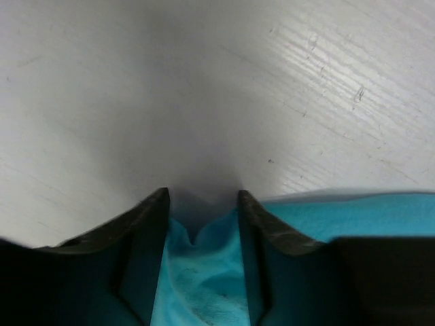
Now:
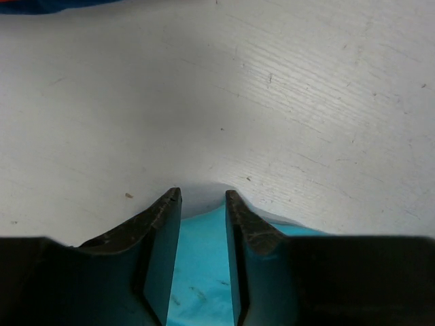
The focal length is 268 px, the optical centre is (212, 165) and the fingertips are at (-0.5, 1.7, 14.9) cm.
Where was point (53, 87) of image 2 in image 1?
[24, 69]
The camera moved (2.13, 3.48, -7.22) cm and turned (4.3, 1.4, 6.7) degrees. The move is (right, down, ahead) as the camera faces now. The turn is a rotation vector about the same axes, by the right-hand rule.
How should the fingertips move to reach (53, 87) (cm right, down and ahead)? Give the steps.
Same point in image 1: (24, 69)
Lens distortion: small
Without the rotation = (24, 69) rotated by (-4.3, -1.4, -6.7) degrees = (9, 112)
Disparity in x = 9 - 53 = -44 px
Pixels from centre = 9 - 212 = -203 px
Depth = (focal length * move right - pixels from centre * move ahead) / disparity = (268 * 2.13 - (-203) * (-7.22)) / (-44) = (570.84 - 1465.66) / (-44) = -894.82 / (-44) = 20.3 cm
Right of the camera ≈ -12.2 cm
Down from the camera ≈ -6.1 cm
From the fingertips = (right, down, depth) - fingertips = (-12.2, -6.1, 20.3) - (-0.5, 1.7, 14.9) = (-11.7, -7.8, 5.4) cm
Between the fingers? no
